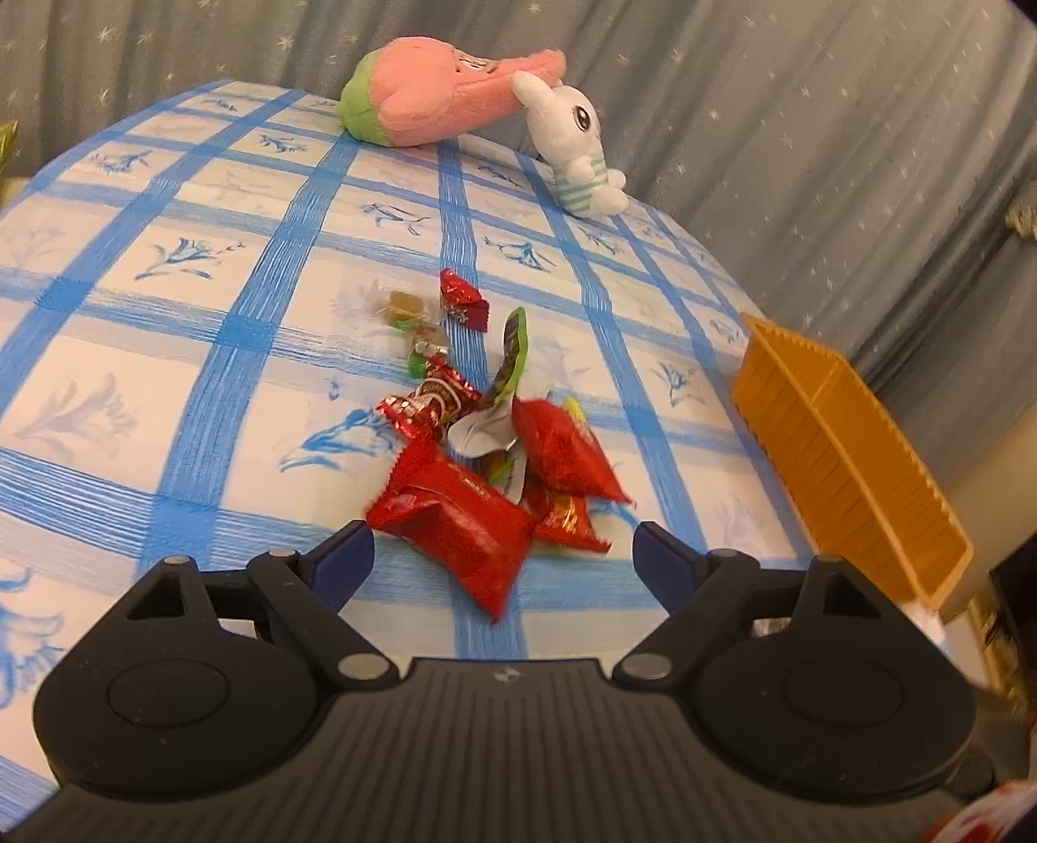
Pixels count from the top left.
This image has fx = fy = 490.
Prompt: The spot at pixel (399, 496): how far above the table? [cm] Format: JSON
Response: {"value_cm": 2.5}

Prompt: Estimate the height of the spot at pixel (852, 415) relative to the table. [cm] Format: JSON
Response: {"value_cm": 3.7}

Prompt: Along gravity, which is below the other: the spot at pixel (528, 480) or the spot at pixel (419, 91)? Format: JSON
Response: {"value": "spot at pixel (528, 480)"}

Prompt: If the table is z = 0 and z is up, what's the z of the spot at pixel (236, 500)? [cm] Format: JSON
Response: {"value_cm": 0.0}

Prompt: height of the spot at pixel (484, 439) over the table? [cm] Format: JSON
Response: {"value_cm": 2.7}

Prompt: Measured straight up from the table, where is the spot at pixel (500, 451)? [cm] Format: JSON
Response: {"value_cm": 2.6}

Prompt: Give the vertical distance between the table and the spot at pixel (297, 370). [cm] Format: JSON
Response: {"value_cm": 0.0}

